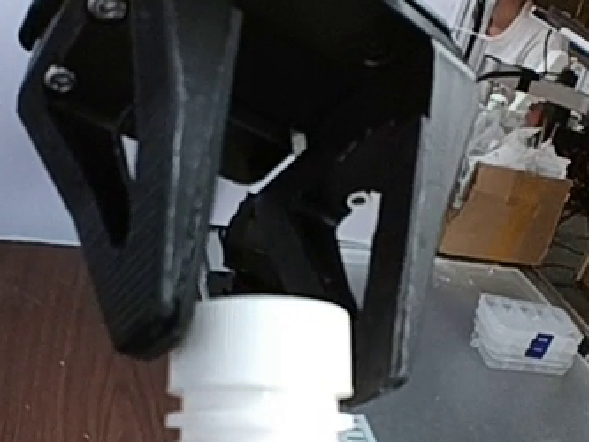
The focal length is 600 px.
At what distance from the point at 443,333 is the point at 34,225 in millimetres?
526

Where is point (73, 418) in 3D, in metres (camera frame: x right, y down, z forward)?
(-0.177, 0.157, 0.437)

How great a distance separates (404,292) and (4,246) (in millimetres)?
630

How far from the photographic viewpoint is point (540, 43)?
75.6 cm

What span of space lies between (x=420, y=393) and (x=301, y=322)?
0.54 meters

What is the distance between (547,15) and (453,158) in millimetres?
594

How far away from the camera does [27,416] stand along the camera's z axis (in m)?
0.42

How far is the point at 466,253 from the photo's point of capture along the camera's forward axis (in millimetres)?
890

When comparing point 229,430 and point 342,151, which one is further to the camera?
point 342,151

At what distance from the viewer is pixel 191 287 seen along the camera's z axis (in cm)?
8.0

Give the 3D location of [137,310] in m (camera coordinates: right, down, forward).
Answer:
(-0.022, 0.012, 0.081)

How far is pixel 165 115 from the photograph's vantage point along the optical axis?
0.273 ft

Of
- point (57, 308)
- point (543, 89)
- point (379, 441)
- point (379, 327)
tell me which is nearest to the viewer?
point (379, 327)

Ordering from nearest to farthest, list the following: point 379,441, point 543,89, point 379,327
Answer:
point 379,327, point 379,441, point 543,89

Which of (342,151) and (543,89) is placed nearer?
(342,151)

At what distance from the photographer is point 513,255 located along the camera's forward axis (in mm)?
920

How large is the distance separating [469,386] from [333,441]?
581 mm

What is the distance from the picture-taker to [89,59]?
0.11 metres

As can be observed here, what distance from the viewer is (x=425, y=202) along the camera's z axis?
0.371 ft

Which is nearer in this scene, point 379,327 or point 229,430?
point 229,430

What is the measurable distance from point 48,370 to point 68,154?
1.399 feet

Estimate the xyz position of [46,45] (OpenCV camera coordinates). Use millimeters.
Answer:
(-51, -38, 115)

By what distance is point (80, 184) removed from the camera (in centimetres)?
10.6
